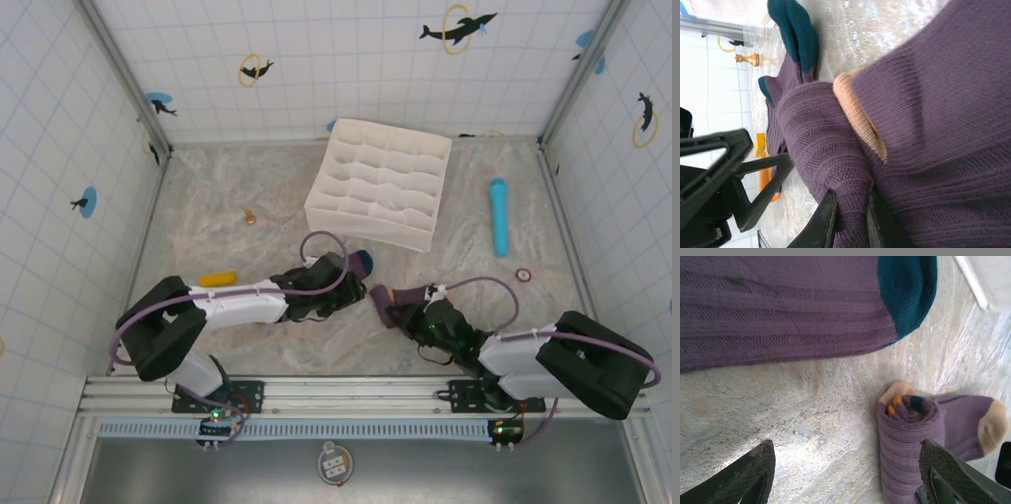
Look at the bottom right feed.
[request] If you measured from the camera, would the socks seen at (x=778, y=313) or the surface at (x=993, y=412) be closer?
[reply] the socks seen at (x=778, y=313)
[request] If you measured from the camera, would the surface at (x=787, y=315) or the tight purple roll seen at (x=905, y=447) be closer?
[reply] the surface at (x=787, y=315)
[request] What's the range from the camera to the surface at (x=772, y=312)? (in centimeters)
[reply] about 9.4 cm
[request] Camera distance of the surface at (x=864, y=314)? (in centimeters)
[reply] about 12.3 cm
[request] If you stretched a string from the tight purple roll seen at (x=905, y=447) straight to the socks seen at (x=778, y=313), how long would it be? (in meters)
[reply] about 0.116 m
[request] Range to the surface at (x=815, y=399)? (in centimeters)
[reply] about 12.6 cm
